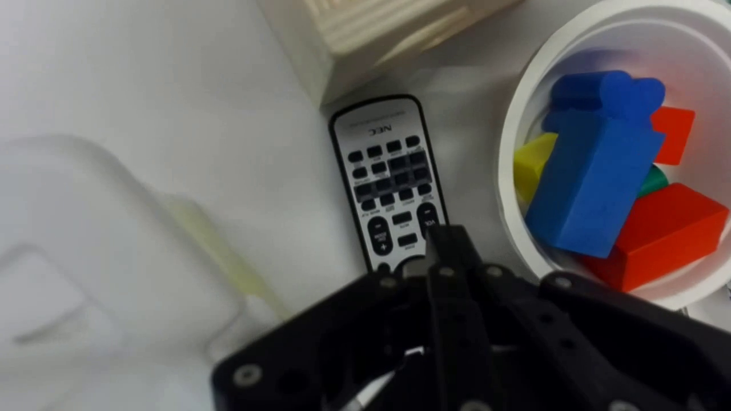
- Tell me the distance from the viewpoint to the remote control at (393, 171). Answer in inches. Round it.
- It's roughly 9 inches from the lens.
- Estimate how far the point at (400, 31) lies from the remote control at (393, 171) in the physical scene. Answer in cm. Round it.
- Looks like 13 centimetres.
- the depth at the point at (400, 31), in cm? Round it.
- Its depth is about 11 centimetres.
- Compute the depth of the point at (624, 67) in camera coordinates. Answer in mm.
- 233 millimetres or so.
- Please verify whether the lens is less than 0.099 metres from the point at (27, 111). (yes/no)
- No.
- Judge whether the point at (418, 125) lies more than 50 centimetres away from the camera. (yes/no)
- No.
